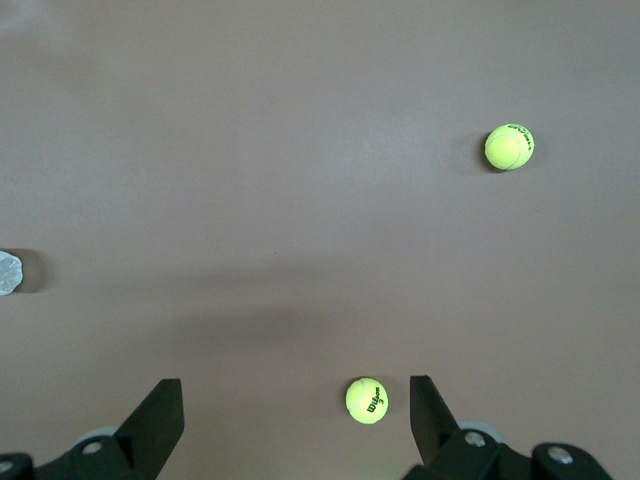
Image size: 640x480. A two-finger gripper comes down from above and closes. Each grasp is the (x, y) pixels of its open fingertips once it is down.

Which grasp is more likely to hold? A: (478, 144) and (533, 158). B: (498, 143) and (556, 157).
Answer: A

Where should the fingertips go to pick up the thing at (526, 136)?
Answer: [[498, 120], [512, 175]]

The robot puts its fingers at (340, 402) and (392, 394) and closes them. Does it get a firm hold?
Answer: Yes

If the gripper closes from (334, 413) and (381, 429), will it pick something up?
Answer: No

